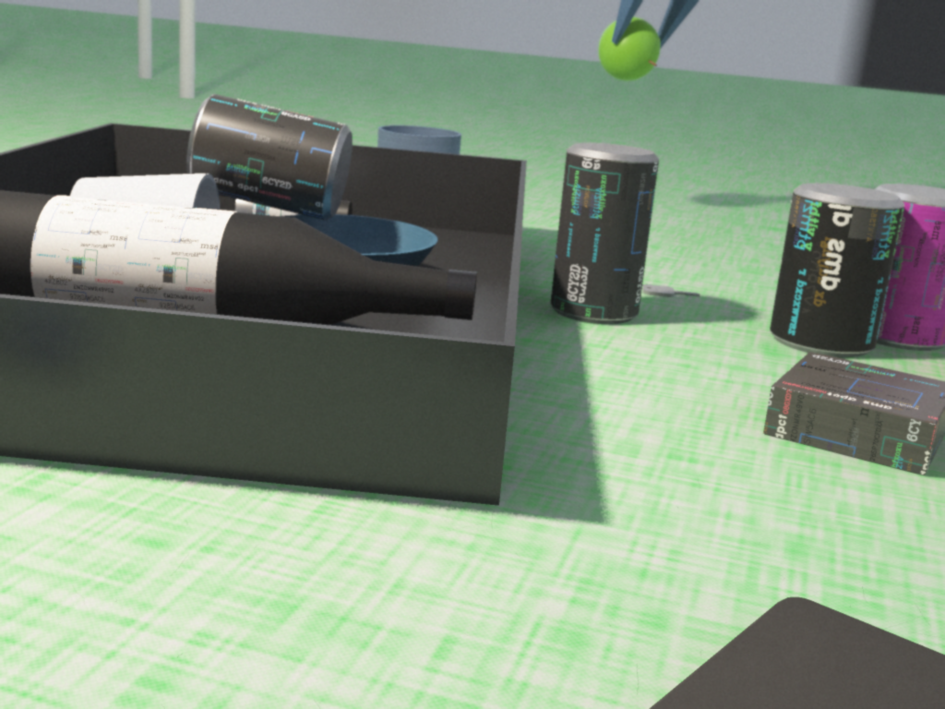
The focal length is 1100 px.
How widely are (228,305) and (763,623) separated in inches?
14.95

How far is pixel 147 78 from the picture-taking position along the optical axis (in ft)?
7.748

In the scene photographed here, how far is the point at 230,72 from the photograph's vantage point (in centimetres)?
269.9

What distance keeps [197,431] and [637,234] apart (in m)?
0.392

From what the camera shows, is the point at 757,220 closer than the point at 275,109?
No

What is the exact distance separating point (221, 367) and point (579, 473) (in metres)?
0.178

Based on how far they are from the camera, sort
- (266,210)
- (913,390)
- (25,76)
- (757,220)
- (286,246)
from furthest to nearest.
(25,76)
(757,220)
(266,210)
(286,246)
(913,390)

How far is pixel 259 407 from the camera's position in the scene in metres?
0.485

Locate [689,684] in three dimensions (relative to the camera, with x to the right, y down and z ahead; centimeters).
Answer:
(6.9, 10.5, 35.1)

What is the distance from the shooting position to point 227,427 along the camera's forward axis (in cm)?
48.9

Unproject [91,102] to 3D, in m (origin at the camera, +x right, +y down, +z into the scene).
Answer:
(-0.639, -0.422, 1.845)

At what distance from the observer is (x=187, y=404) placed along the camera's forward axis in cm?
48.6

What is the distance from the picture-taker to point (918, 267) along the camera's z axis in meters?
0.774

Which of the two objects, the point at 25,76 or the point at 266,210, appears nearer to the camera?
the point at 266,210

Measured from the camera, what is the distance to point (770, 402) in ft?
1.967

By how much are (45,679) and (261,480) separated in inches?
6.36

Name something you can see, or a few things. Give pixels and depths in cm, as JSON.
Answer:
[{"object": "can", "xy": [604, 232], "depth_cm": 77.0}]

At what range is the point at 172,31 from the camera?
441.7cm
